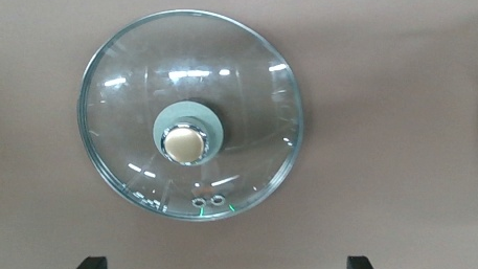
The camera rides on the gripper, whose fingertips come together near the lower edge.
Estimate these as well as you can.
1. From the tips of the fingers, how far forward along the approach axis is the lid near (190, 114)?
Still 24.3cm.
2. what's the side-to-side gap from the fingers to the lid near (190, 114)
It comes to 5.3cm to the left.
